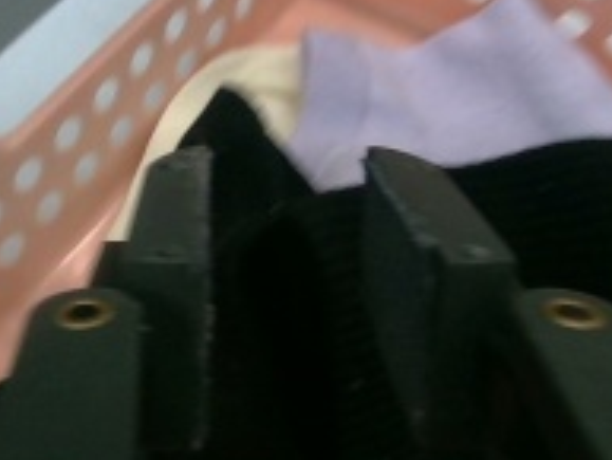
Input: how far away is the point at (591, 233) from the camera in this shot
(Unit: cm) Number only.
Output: 13.5
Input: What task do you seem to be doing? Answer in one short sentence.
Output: I seem to be handling clothes or other fabric items in a laundry basket.
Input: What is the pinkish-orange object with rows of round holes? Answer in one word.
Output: Basket
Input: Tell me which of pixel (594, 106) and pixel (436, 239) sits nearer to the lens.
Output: pixel (436, 239)
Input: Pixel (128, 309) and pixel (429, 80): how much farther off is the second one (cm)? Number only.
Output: 13.2
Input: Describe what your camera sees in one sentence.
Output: My dark gripper jaws are over black, lavender and cream fabric items in a pinkish-orange container with holes in its sides.
